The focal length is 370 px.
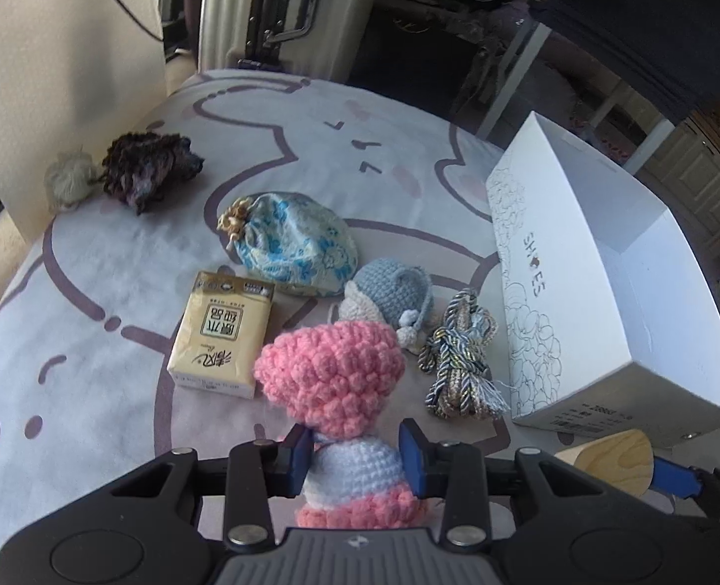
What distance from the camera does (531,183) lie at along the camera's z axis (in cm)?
30.6

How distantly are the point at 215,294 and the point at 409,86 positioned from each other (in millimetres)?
793

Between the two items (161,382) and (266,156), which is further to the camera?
(266,156)

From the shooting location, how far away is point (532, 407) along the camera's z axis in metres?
0.228

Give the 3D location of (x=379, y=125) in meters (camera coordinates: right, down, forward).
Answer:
(0.024, -0.210, 0.425)

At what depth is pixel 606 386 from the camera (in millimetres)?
178

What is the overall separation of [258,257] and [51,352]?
17.1 centimetres

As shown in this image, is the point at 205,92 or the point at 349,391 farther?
the point at 205,92

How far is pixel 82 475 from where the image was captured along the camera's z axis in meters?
0.154

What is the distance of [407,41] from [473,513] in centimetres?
91.2

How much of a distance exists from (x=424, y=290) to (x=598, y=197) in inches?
12.80

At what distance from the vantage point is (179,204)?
0.286 meters

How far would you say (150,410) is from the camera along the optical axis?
19.1cm

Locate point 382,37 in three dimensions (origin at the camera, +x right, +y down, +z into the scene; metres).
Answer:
(0.053, -0.605, 0.712)

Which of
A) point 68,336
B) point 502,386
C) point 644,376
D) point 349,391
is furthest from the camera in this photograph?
point 502,386

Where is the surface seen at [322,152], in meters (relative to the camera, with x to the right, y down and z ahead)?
(-0.038, -0.148, 0.366)

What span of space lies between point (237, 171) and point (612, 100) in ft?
3.709

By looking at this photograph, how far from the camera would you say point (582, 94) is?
97.1 cm

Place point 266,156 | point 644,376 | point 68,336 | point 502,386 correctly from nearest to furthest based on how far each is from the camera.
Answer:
point 644,376
point 68,336
point 502,386
point 266,156

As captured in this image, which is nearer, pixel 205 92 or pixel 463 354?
pixel 463 354

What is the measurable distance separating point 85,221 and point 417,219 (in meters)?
0.311

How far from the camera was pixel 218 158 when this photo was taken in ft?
1.080

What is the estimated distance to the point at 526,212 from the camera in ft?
1.008
